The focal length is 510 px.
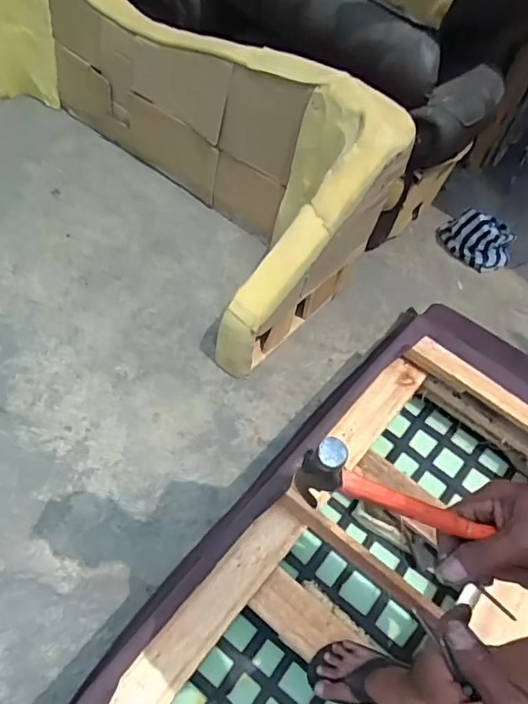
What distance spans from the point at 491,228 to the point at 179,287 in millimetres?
1211

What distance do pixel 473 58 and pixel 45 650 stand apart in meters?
2.182

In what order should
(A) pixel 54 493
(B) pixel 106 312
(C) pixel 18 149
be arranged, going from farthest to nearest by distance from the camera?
(C) pixel 18 149, (B) pixel 106 312, (A) pixel 54 493

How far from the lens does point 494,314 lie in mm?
1908

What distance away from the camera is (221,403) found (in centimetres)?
152.8

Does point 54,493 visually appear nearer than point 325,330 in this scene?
Yes

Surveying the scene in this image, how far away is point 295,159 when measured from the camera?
1681 mm

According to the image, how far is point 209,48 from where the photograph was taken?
1568 millimetres

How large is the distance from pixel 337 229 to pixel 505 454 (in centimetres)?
77.4

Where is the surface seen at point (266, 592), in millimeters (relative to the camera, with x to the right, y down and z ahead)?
(5, 514, 1050)

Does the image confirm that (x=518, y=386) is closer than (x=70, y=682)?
No

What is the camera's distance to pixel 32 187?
1.828m

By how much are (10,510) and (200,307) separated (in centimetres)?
85.0

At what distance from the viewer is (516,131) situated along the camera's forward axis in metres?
2.402

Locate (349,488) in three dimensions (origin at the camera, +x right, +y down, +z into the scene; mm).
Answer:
(63, 102, 373)

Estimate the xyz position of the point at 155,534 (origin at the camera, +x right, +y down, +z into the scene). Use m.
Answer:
(-0.284, 0.479, 1.292)

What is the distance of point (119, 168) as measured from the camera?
2057 mm

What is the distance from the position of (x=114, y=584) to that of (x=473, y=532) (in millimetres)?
1083

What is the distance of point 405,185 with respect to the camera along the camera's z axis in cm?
174.9

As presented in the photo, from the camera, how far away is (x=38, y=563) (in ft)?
3.871

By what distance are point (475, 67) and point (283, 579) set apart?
5.848ft

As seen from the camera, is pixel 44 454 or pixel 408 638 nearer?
pixel 408 638

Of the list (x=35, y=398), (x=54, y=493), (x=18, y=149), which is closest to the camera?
(x=54, y=493)
